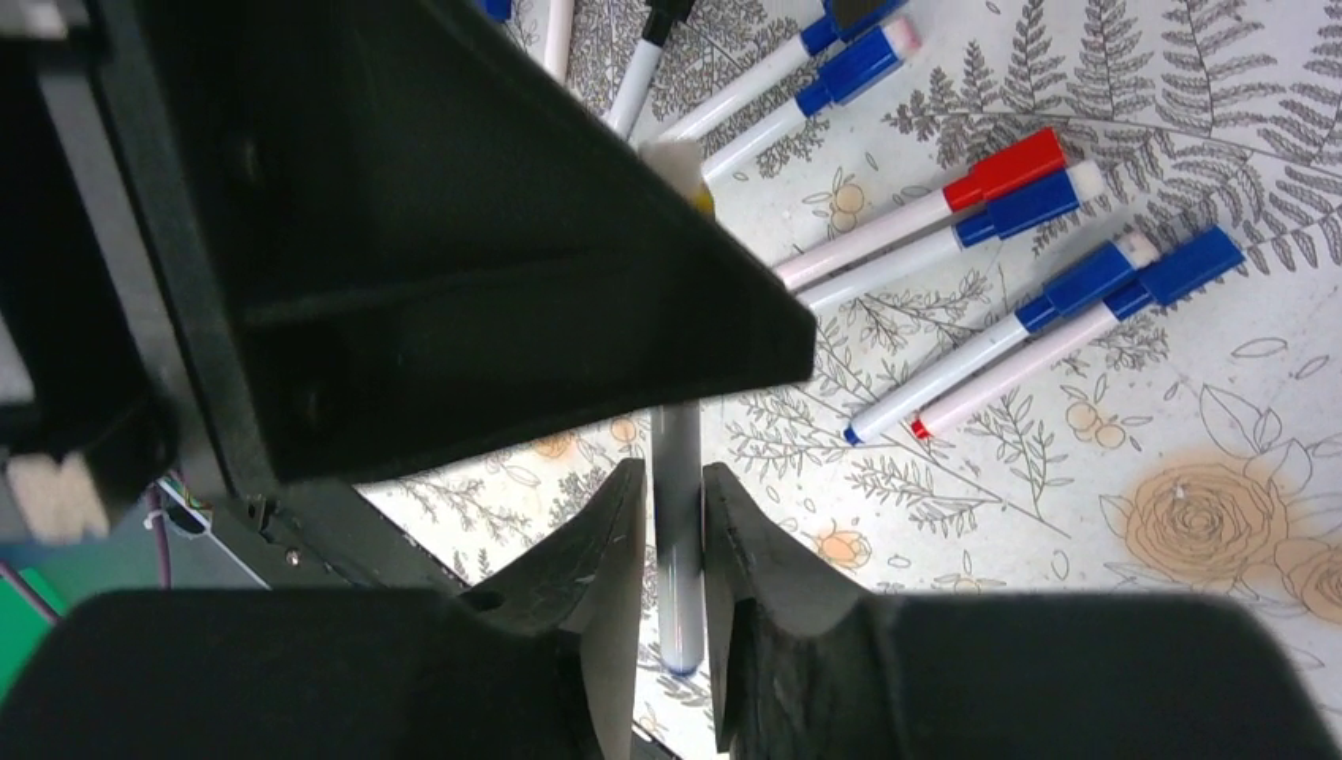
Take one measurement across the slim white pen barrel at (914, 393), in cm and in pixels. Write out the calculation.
Physical size ~ 6.6 cm
Endpoints: (855, 433), (1020, 323)
Size in pixels = sqrt((1020 - 855)**2 + (433 - 323)**2) = 198 px
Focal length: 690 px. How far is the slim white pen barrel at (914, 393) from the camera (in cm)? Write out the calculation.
Depth = focal length * physical size / size in pixels = 690 * 6.6 / 198 = 23.0 cm
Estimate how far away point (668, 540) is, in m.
0.136
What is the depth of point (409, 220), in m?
0.084
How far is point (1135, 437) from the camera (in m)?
0.218
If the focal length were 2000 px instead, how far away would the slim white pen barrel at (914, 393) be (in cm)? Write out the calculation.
Depth = focal length * physical size / size in pixels = 2000 * 6.6 / 198 = 66.7 cm
